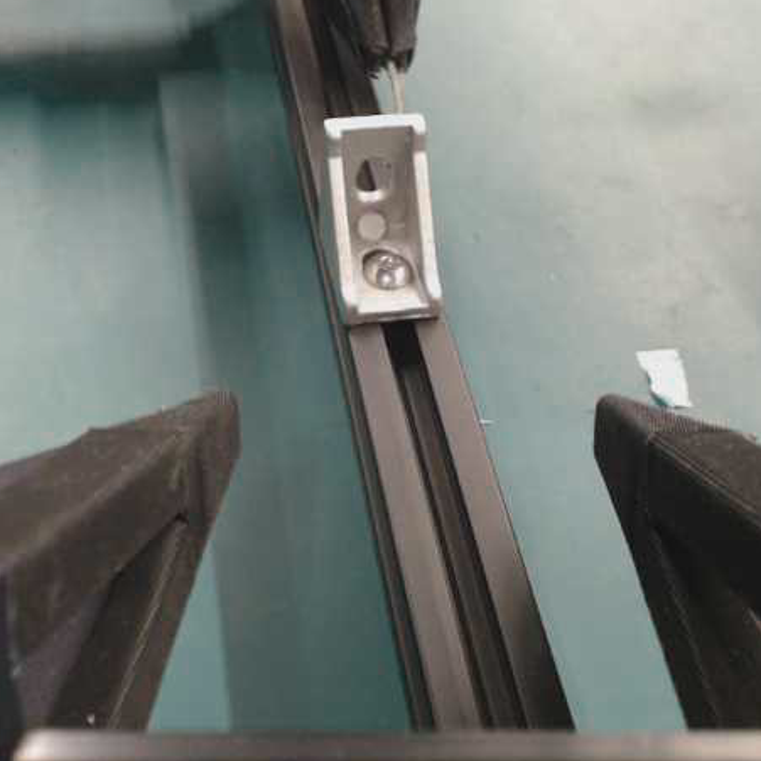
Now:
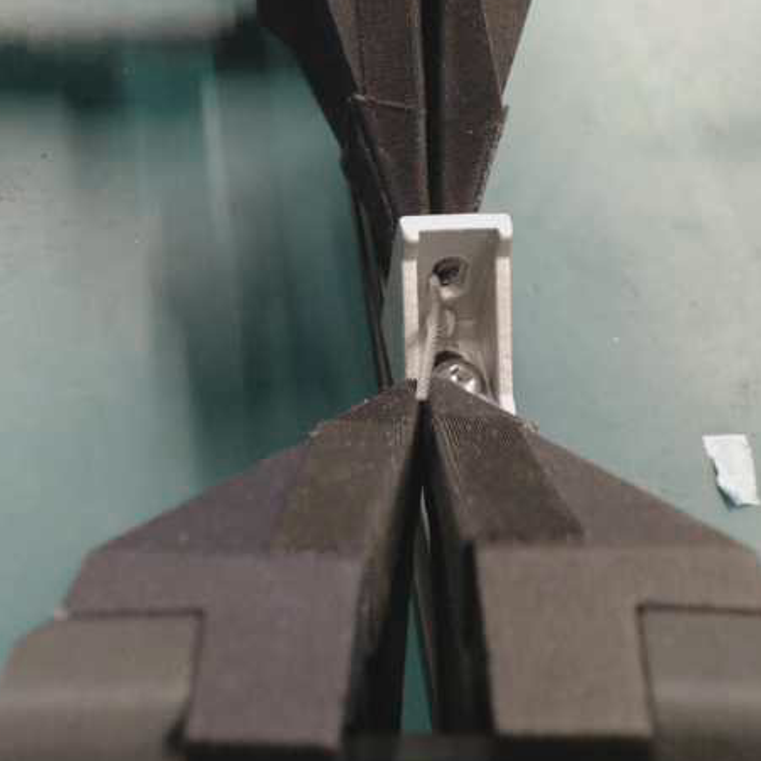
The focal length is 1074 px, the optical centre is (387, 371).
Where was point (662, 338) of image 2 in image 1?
[595, 274]
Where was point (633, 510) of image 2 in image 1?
on the gripper
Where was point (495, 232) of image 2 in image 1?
[410, 128]
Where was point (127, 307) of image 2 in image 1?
[94, 270]
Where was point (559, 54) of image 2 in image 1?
[492, 47]
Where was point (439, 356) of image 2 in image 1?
[370, 253]
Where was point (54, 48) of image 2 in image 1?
[23, 62]
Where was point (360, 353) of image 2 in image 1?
[312, 298]
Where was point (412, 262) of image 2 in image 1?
[337, 158]
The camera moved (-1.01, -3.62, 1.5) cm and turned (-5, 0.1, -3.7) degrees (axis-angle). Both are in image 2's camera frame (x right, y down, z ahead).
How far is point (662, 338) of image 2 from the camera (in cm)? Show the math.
Match in image 1: (595, 274)
Lens distortion: small
Without the rotation = (595, 274) rotated by (5, -0.1, 3.7) degrees = (604, 192)
Disparity in y = 192 − 338 = -146 px
Pixels from centre = 192 − 371 = -179 px
Depth = (focal length × move down − pixels from centre × move ahead) / disparity = (1074 × (-3.62) − (-179) × 1.5) / (-146) = (-3887.88 − (-268.5)) / (-146) = -3619.38 / (-146) = 24.8 cm
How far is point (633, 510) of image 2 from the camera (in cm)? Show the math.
Match in image 1: it moves with the camera, so can't triangulate
Depth by eye ≈ 7.5 cm
